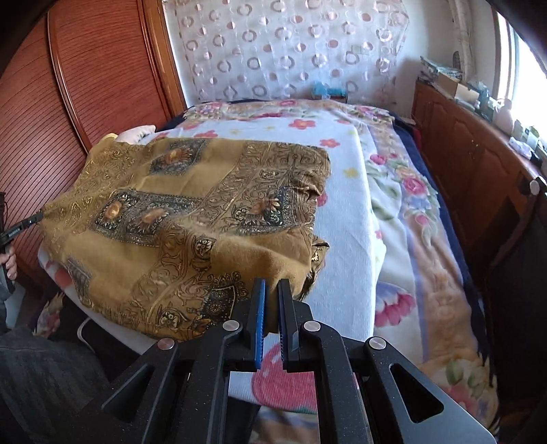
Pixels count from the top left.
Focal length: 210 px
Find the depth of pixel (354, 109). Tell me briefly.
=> Depth: 113.2 centimetres.
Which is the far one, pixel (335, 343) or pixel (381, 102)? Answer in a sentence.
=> It's pixel (381, 102).
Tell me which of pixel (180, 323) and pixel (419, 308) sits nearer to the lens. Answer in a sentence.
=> Pixel (180, 323) is closer.
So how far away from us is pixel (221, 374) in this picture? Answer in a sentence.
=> Pixel (221, 374) sits about 5.3 centimetres away.
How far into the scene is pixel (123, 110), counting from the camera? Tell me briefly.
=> Roughly 86.0 centimetres from the viewpoint.
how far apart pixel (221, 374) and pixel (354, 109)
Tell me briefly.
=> Close to 147.7 centimetres.
